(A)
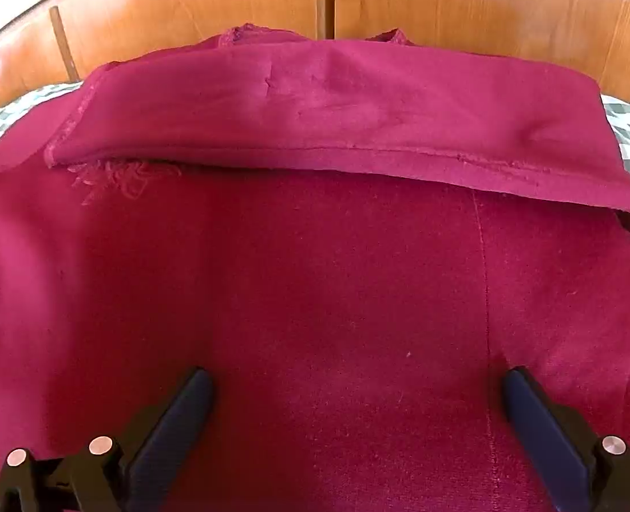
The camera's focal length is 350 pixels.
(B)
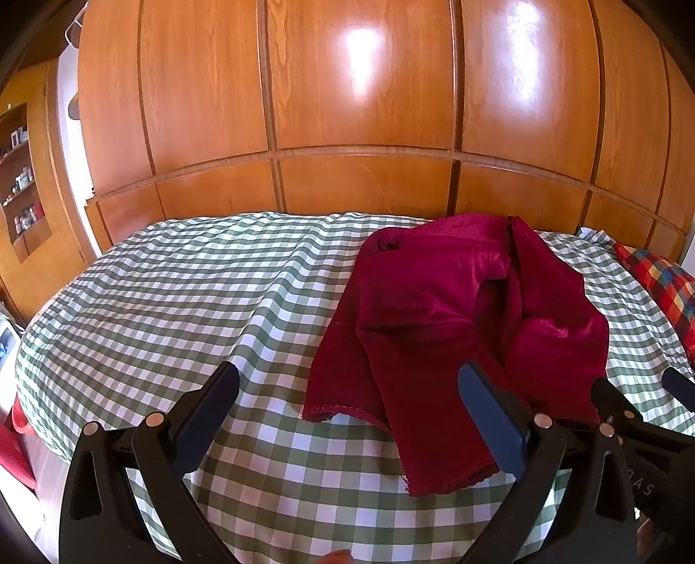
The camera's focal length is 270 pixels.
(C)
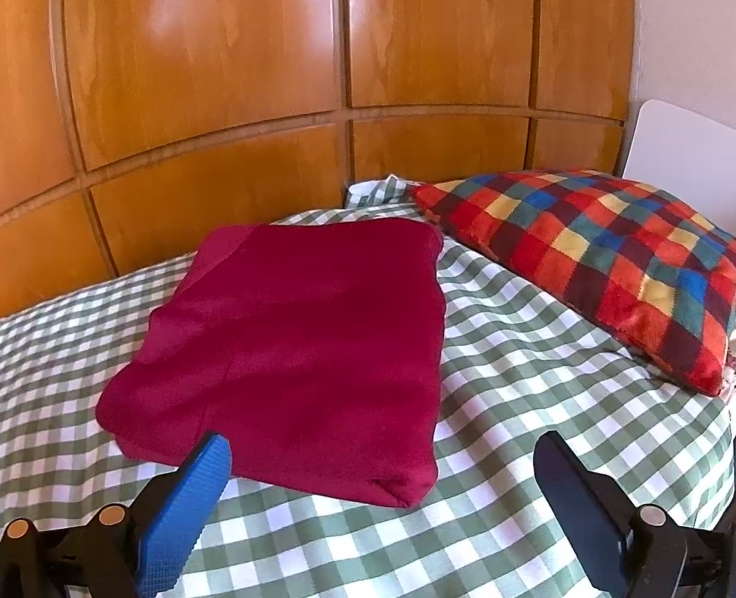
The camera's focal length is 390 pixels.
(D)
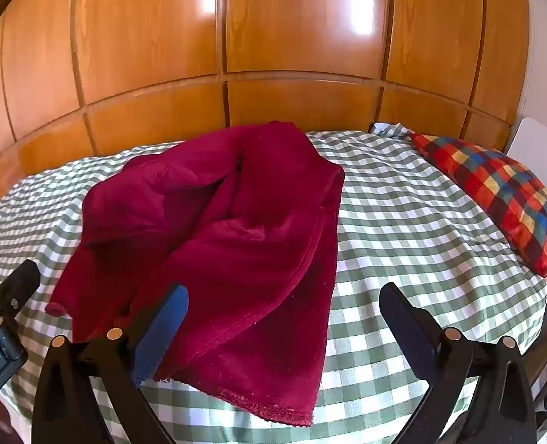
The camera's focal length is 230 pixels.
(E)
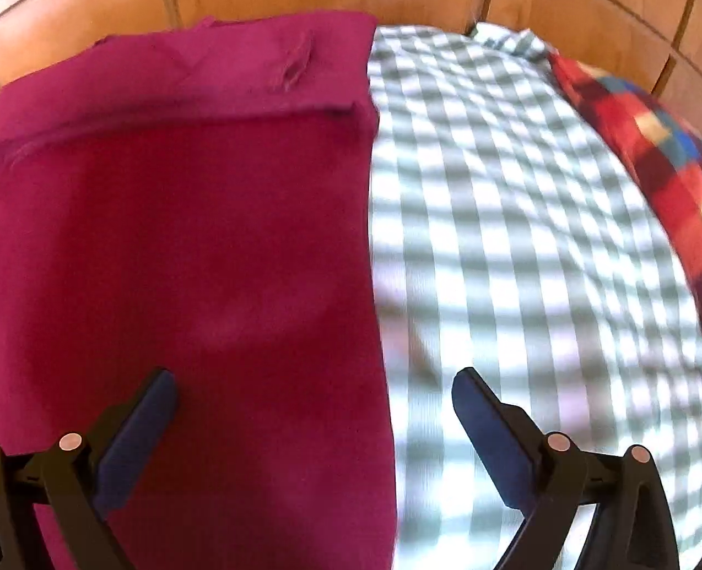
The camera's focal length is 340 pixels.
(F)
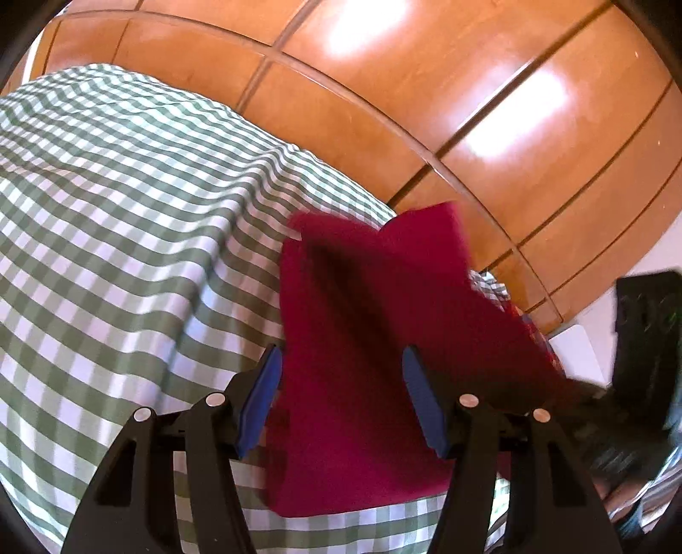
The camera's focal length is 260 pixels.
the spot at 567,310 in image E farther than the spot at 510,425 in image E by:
6 cm
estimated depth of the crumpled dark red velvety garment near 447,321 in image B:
26 cm
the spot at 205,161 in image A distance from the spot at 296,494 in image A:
14 cm
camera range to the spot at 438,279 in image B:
26 cm
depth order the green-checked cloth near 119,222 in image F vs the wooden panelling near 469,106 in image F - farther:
The wooden panelling
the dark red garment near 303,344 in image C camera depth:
23 cm
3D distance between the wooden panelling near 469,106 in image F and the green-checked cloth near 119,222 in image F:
60 cm
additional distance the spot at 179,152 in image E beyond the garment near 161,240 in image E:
2 cm
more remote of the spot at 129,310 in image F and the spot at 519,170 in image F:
The spot at 519,170 in image F
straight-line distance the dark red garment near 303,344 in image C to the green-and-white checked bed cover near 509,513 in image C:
16 cm
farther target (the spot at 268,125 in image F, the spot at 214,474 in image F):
The spot at 268,125 in image F
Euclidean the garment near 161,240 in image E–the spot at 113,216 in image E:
4 cm
